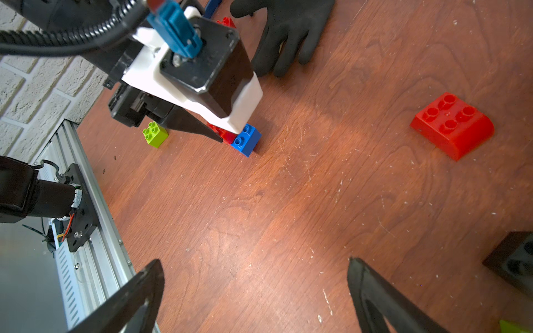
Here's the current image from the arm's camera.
1. If the image were displayed upside down on a monitor, which of the rounded red four-stud brick at (453, 125) or the black knitted glove would a viewer see further down the screen?
The black knitted glove.
2. Excluding the object nearer the right edge of the view, which one remains, the black knitted glove or the lime green square brick at (155, 133)?
The lime green square brick.
3. If I'm looking into the lens and want the black knitted glove moved next to the lime green square brick at (155, 133), do I move it to my left or right?
Right.
4. Switching sharp focus from the rounded red four-stud brick at (453, 125) to the black knitted glove, should the focus distance move farther or nearer?
Farther.
